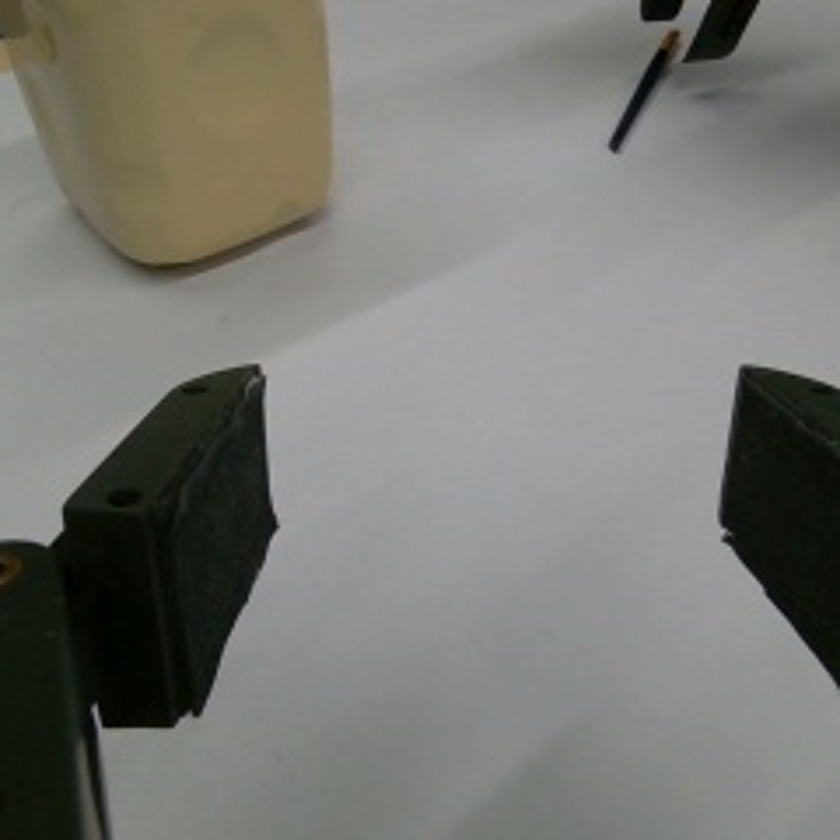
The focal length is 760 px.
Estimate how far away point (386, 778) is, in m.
0.15
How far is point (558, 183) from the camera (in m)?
0.32
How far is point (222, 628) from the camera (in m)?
0.09
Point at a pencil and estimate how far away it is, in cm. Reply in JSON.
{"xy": [631, 110], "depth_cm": 36.4}
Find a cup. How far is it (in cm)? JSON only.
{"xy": [183, 113], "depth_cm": 21.9}
